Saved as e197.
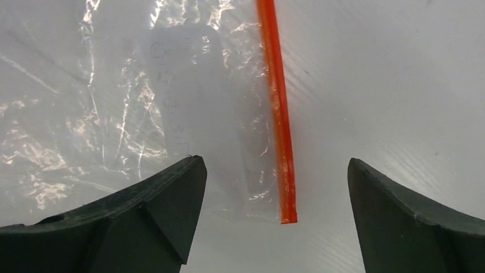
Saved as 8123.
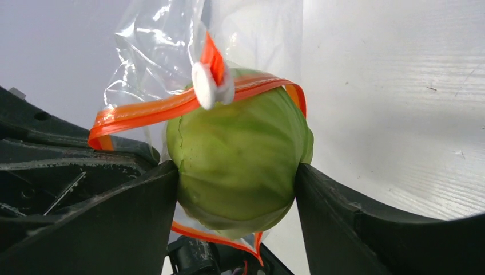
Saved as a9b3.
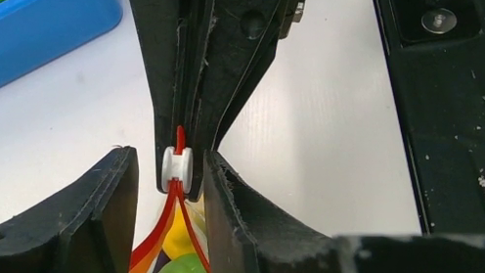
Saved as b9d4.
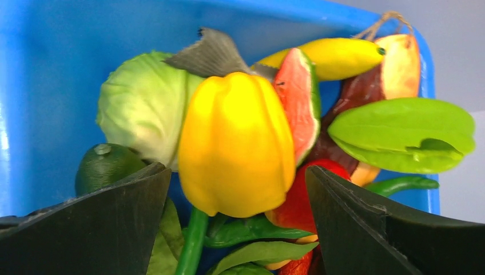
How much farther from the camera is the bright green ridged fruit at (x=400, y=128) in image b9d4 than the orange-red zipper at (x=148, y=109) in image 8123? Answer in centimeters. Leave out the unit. 5.0
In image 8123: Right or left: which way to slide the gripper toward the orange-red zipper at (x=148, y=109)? left
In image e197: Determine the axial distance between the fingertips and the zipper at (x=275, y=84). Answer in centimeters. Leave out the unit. 8.6
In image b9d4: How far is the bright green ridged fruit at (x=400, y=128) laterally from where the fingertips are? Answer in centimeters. right 11.2
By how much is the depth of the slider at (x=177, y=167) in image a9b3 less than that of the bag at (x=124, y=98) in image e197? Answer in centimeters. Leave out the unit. 5.0
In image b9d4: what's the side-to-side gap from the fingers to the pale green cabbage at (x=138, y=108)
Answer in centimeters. left 6.6
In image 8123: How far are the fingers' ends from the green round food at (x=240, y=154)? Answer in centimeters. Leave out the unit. 3.9
